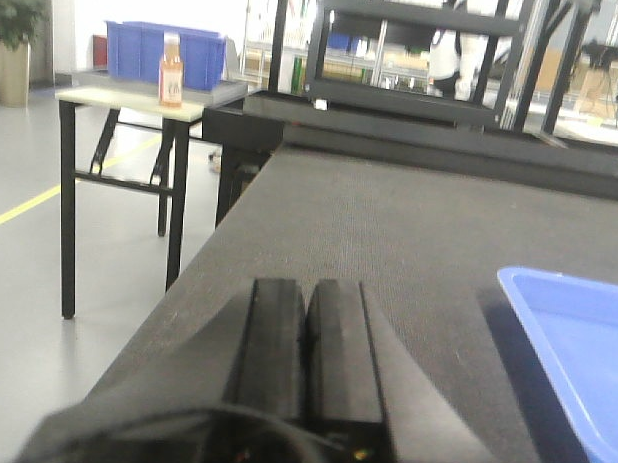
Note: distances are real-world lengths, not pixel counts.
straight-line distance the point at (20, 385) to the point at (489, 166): 1288 mm
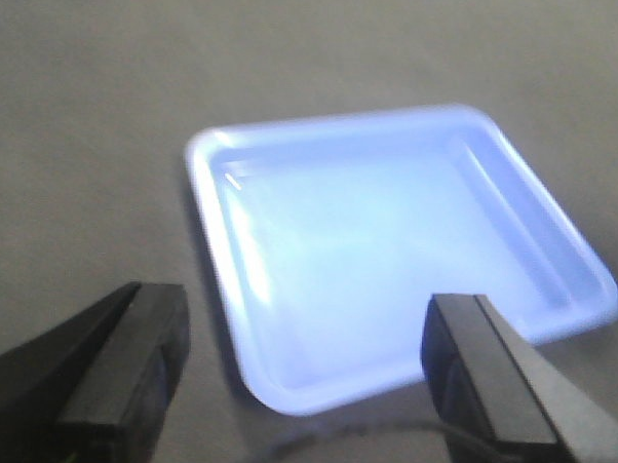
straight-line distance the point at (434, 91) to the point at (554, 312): 300 mm
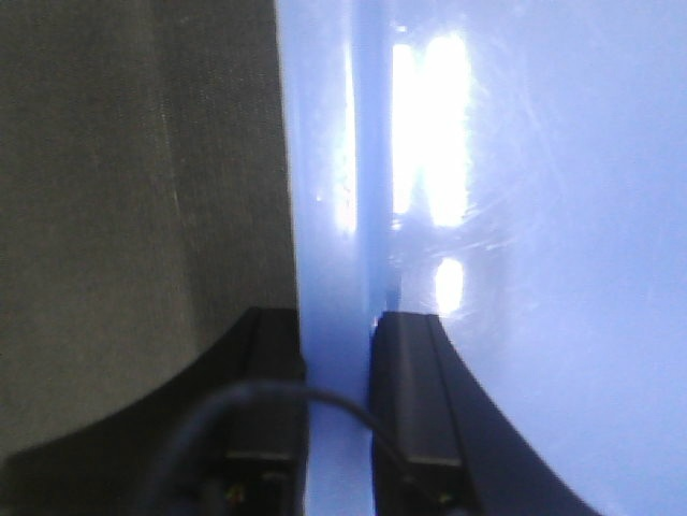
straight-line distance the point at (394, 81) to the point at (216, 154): 125 mm
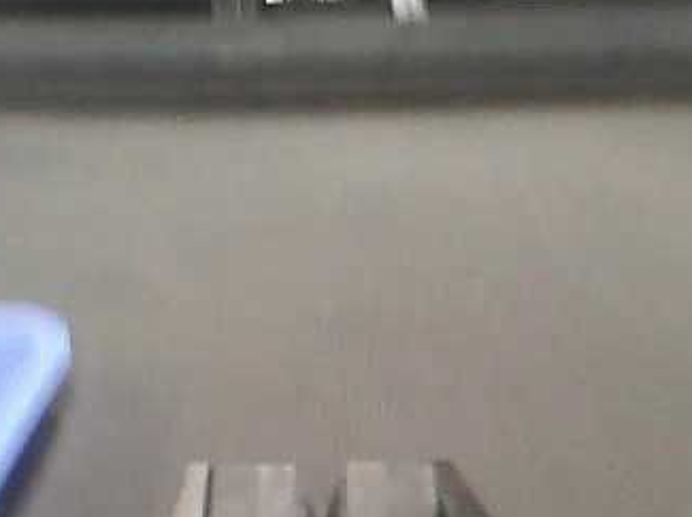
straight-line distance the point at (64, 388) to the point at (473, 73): 579 mm
